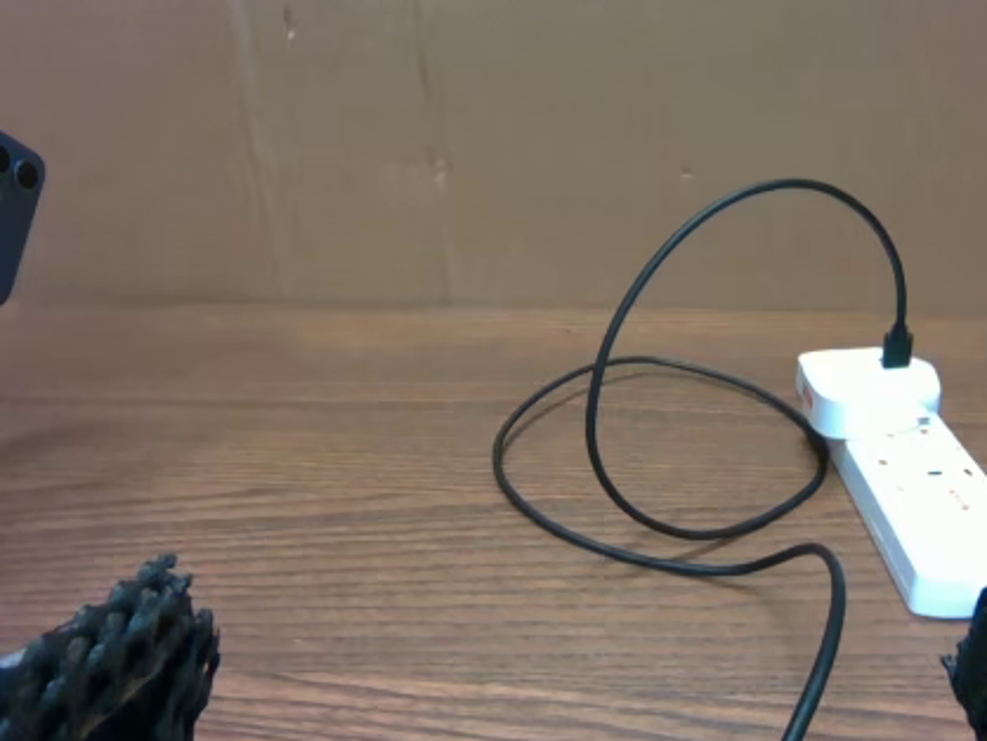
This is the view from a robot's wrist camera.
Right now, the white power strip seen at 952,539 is 30.0 cm from the gripper tips.
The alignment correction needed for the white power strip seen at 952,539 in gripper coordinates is 15.8 cm to the right and 15.3 cm down.
